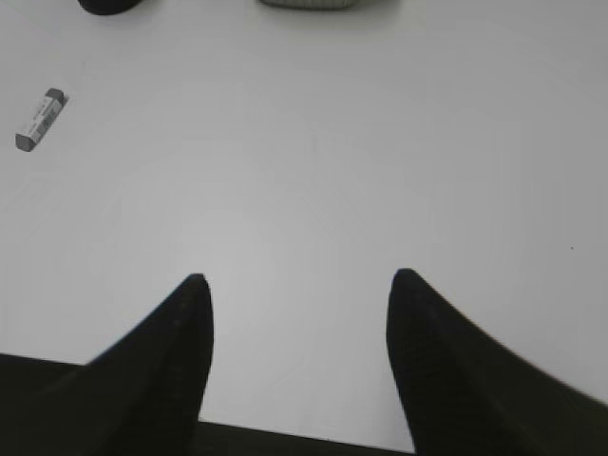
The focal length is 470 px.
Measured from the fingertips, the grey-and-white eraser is 0.40 m away.
